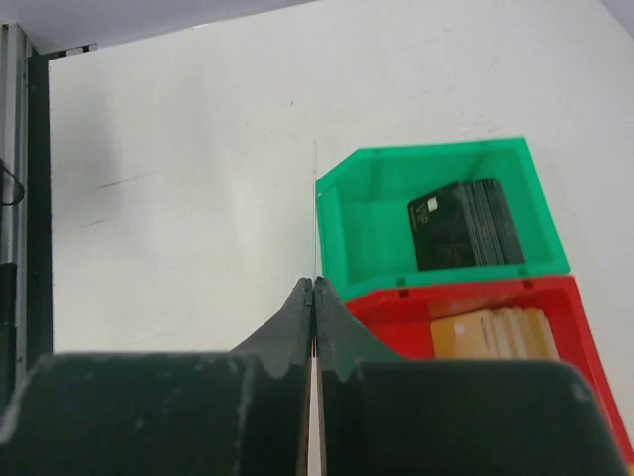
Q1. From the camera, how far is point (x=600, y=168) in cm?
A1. 39.8

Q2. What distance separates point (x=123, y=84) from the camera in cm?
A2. 46.0

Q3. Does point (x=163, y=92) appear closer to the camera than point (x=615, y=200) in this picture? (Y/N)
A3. N

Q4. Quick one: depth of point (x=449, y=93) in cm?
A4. 44.2

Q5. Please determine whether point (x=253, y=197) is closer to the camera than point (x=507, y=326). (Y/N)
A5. N

